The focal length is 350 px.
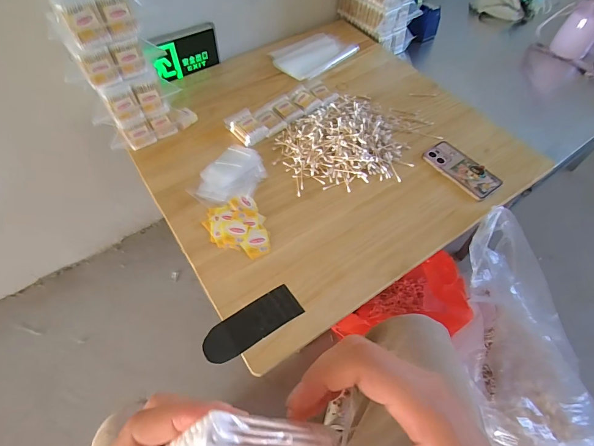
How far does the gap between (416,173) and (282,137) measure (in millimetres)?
309

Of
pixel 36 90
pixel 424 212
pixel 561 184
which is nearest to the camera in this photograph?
pixel 424 212

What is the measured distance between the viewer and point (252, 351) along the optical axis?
1.805ft

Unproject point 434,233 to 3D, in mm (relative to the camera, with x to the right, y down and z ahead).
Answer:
(269, 21, 675)

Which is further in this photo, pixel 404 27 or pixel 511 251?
pixel 404 27

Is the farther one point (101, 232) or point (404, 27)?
point (101, 232)

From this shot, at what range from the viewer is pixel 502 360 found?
0.943 metres

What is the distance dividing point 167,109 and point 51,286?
2.599 ft

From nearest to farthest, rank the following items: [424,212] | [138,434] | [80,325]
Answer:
[138,434], [424,212], [80,325]

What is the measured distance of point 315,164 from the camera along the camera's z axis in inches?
29.03

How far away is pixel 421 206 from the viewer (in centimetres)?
70.8

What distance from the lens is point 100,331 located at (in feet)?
3.612

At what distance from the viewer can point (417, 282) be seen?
106.8cm

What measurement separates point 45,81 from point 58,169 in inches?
10.25

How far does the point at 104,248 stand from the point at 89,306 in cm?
20.6

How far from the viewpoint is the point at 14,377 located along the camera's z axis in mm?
1005

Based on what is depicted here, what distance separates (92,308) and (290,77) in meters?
0.951

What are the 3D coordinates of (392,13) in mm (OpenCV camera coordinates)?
(270, -591, 977)

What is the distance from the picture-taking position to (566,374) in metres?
0.827

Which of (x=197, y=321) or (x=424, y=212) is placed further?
(x=197, y=321)

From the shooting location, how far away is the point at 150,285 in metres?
1.159

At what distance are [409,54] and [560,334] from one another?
93.3 cm

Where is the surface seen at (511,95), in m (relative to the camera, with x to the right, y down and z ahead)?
(0.762, -0.452, 1.224)
